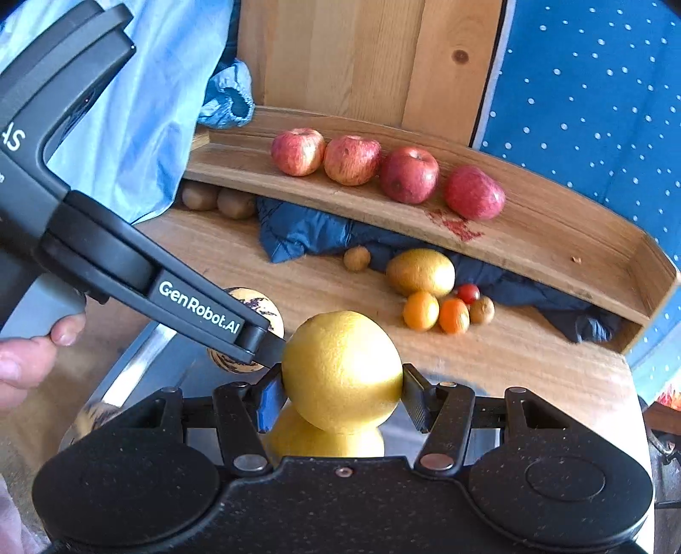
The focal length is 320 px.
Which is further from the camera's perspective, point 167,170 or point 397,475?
point 167,170

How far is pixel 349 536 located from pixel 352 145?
1.128ft

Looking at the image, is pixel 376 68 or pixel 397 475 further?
pixel 376 68

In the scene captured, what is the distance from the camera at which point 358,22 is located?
11.40 inches

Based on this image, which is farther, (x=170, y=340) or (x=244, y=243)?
(x=244, y=243)

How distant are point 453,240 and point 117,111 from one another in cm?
41.2

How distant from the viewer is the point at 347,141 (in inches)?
12.65

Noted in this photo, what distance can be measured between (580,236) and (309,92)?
41.5 cm

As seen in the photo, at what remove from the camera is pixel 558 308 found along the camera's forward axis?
1.039 ft

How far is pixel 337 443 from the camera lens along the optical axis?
134mm

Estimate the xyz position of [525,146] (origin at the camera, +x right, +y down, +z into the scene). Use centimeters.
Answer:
(21.7, -17.7, 30.7)

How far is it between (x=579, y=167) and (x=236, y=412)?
43.0 cm

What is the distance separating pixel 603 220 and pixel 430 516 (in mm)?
440

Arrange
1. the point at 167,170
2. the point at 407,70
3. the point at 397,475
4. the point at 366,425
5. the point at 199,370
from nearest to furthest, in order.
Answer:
the point at 397,475 < the point at 366,425 < the point at 199,370 < the point at 407,70 < the point at 167,170

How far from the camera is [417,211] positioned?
33.3 centimetres

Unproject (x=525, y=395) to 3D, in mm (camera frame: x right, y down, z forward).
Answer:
(55, 31, 82)

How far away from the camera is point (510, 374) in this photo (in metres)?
0.266

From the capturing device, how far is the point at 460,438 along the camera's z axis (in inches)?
2.56

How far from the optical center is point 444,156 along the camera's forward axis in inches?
13.64

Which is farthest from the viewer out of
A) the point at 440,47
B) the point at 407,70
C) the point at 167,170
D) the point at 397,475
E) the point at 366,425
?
the point at 167,170

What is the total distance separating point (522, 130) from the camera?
29.7 centimetres

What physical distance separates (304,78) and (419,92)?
161 millimetres

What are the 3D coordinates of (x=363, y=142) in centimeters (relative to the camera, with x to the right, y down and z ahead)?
(2.1, -16.5, 32.1)
